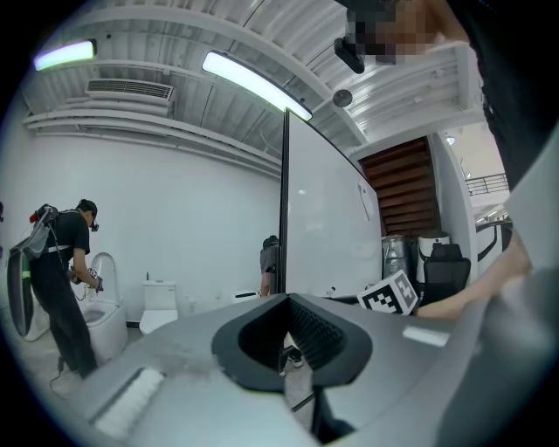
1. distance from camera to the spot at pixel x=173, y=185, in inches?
59.8 inches
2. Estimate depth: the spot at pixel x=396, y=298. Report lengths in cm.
14.5 centimeters
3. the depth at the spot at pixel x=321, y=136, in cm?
58.9 centimeters
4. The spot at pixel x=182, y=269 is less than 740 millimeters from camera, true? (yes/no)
no
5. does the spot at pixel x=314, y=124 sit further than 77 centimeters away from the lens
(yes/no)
yes
